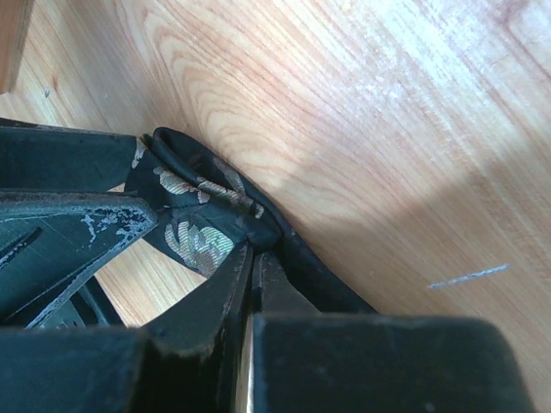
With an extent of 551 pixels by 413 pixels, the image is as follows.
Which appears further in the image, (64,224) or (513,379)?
(64,224)

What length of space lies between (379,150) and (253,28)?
0.177 feet

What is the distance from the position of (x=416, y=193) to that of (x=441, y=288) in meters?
0.029

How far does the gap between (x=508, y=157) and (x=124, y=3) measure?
145mm

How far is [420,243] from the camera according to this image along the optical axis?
0.117 meters

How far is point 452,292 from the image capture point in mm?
116

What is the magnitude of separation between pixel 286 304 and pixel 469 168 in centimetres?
5.6

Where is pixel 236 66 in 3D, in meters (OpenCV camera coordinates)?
(-0.013, -0.046, 0.136)

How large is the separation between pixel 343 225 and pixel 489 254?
42mm

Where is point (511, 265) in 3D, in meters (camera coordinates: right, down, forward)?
(0.059, 0.015, 0.104)

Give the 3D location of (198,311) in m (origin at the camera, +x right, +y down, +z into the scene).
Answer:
(-0.016, 0.022, 0.087)

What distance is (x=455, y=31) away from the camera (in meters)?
0.094

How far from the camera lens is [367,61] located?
109mm

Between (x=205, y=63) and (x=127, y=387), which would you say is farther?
(x=205, y=63)

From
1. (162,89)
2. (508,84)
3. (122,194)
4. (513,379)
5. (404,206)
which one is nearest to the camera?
(513,379)

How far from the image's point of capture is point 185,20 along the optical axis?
143mm

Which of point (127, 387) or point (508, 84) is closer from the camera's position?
point (127, 387)

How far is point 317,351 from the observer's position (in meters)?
0.032

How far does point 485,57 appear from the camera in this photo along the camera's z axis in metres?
0.092

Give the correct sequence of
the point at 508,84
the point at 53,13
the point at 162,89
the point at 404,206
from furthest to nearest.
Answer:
the point at 53,13 > the point at 162,89 > the point at 404,206 > the point at 508,84

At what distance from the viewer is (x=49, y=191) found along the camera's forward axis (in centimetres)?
13.0

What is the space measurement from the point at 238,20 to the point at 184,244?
0.080 m

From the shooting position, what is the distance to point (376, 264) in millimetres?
129
